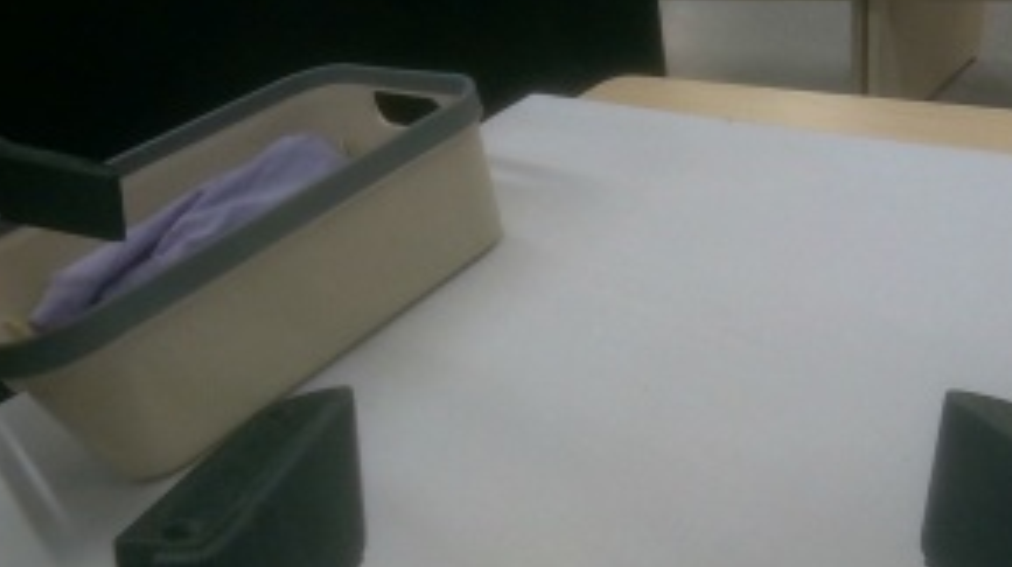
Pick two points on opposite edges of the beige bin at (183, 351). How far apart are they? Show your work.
Physical size ≈ 24.4 cm
Edge pixels: (14, 388), (479, 128)
Apparent size = √((479 − 14)² + (388 − 128)²) = 533 px
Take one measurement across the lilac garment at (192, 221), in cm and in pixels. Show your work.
Physical size ≈ 20.2 cm
Edge pixels: (28, 317), (324, 145)
Apparent size = √((324 − 28)² + (317 − 145)²) = 342 px
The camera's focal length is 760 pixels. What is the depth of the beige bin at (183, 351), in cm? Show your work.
Depth = focal length × physical size ÷ apparent size = 760 × 24.4 ÷ 533 = 34.8 cm
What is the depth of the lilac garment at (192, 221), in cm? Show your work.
Depth = focal length × physical size ÷ apparent size = 760 × 20.2 ÷ 342 = 44.9 cm
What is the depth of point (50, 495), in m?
0.362
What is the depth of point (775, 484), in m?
0.271
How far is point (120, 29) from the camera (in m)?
0.987
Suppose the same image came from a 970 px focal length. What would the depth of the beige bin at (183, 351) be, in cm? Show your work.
Depth = focal length × physical size ÷ apparent size = 970 × 24.4 ÷ 533 = 44.4 cm
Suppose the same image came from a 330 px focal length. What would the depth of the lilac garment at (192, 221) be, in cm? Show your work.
Depth = focal length × physical size ÷ apparent size = 330 × 20.2 ÷ 342 = 19.5 cm
